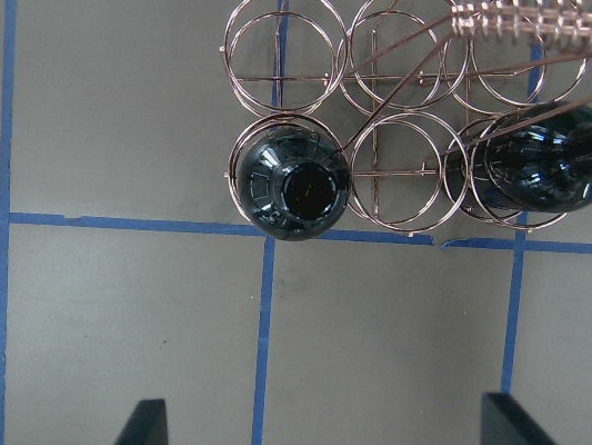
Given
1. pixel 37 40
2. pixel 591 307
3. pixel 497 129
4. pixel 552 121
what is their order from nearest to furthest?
pixel 552 121, pixel 497 129, pixel 37 40, pixel 591 307

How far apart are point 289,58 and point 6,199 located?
0.948 feet

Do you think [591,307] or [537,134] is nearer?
[537,134]

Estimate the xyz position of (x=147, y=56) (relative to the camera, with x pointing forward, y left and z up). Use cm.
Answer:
(45.8, 13.4, 15.0)

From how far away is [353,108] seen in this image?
1.549 ft

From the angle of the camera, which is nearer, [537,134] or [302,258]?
[537,134]

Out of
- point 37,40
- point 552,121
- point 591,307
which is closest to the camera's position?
point 552,121

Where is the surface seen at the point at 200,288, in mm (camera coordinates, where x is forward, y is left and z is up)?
(481, 90, -62)

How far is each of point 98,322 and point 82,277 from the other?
4.4cm

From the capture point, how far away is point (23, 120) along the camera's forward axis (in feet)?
1.50

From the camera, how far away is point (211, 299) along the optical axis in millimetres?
482

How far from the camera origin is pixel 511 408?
0.441 ft

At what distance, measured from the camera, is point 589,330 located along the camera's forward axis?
1.654 ft

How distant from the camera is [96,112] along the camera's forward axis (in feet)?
1.51

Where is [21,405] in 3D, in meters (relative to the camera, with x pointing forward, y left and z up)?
(0.482, 0.259, -0.173)

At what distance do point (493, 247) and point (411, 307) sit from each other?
0.316 ft

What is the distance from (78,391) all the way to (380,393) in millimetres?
288

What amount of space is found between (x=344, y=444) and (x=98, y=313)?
10.52 inches

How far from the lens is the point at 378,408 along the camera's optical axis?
501mm

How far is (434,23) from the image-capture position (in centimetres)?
44.9

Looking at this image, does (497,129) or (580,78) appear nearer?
(497,129)

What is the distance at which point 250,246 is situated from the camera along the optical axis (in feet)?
1.57

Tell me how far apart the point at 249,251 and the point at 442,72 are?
0.791 ft
